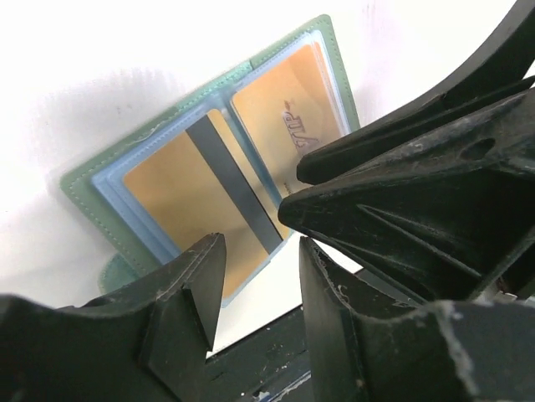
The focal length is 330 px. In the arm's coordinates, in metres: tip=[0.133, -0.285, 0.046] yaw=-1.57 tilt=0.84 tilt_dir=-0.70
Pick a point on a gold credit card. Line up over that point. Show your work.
Gold credit card: pixel (197, 186)
Going straight down, the gripper lands at: (228, 221)
Gap right in the image ≈ -0.015 m
Gap up in the image ≈ 0.021 m
Image right, in the arm's axes = (cos(yaw), sin(yaw)) = (cos(-1.57), sin(-1.57)) = (0.001, -1.000)
Image up, in the arm's axes = (-sin(yaw), cos(yaw)) = (1.000, 0.001)
Move = gap right · image right + gap up · image up = -0.015 · (0.001, -1.000) + 0.021 · (1.000, 0.001) = (0.021, 0.015) m
Goal = tip + move = (0.133, -0.285) + (0.021, 0.015) = (0.154, -0.270) m
Distance to move = √(0.021² + 0.015²) = 0.026 m
Lined up already (within 0.02 m)? 0.026 ≥ 0.02, so no
